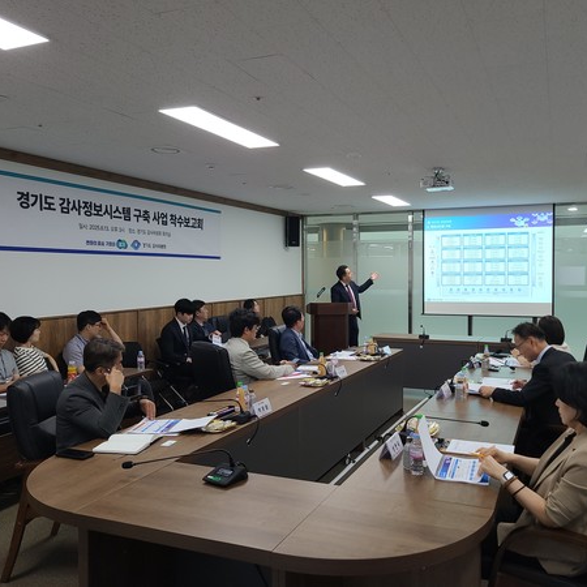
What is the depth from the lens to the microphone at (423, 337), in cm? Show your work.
Edge pixels: (421, 323), (421, 348)
Physical size parallel to the image plane ≈ 32.6 cm
Apparent size = 348 − 323 = 25 px
Focal length ≈ 590 px
Depth = focal length × physical size / apparent size = 590 × 32.6 / 25 = 769.4 cm
